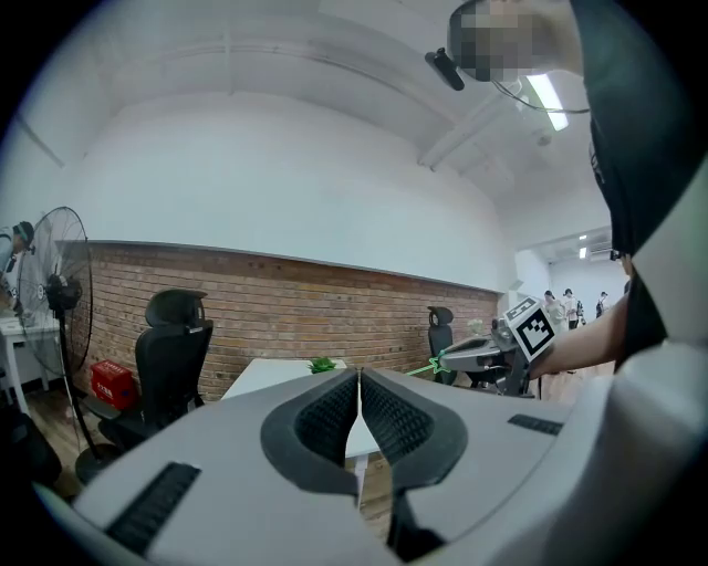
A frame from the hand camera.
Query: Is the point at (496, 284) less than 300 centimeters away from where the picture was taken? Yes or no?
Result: yes
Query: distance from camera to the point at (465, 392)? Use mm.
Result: about 65 millimeters
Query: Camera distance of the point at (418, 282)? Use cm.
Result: about 156.1 centimeters
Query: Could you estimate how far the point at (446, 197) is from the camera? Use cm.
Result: about 172.3 centimeters
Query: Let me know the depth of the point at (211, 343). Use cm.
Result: about 85.4 centimeters
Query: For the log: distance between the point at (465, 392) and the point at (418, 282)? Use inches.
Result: about 62.8 inches
